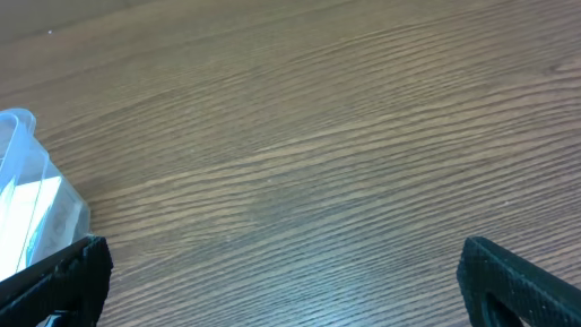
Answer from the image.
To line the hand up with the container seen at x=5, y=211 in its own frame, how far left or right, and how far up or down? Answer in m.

left 0.169 meters and down 0.071 meters

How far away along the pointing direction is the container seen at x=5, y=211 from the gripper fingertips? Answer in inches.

~4.2 inches

